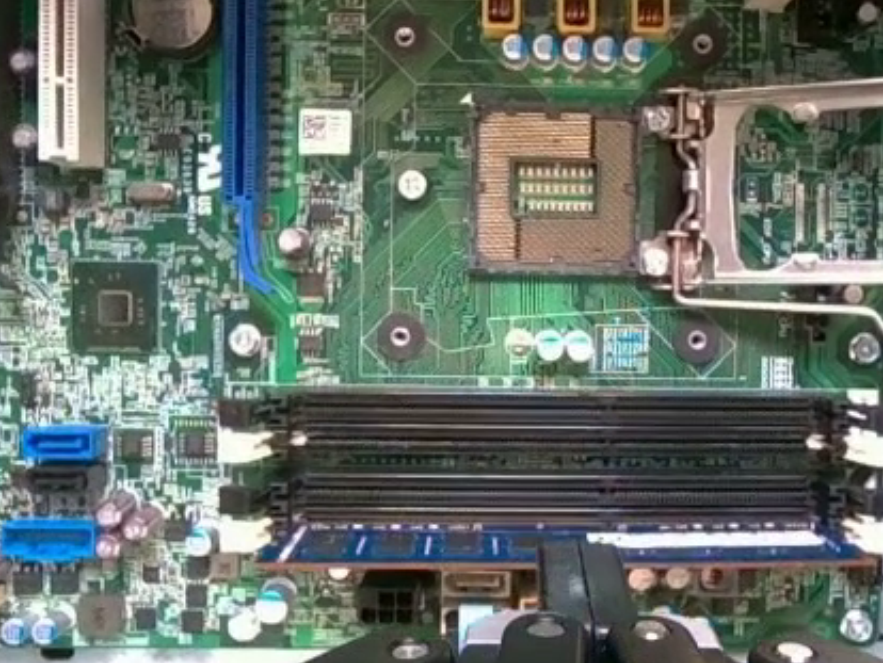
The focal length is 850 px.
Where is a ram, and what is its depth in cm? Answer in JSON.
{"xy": [391, 540], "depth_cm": 19.8}
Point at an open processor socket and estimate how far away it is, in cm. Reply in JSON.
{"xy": [559, 186], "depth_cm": 21.3}
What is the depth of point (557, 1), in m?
0.205
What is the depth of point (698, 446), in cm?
21.1
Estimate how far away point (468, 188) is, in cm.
21.4
